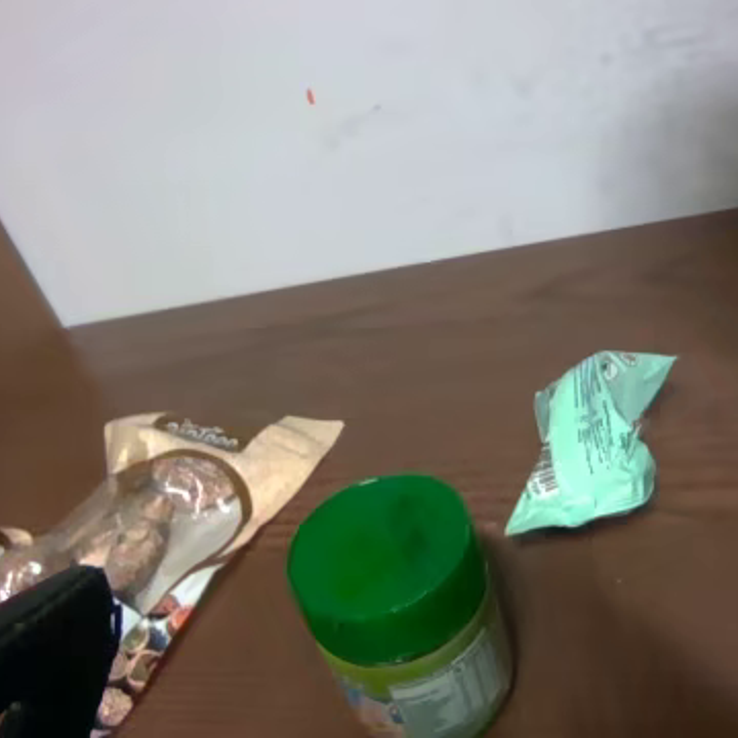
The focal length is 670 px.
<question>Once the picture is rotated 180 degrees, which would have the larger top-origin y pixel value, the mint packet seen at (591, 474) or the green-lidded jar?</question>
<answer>The mint packet.</answer>
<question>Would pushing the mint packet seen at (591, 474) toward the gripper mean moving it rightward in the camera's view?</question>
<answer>No.</answer>
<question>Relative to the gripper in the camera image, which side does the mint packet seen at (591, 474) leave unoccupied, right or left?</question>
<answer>Left.</answer>
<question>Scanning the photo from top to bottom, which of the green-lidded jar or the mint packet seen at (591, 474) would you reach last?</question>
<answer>The green-lidded jar.</answer>
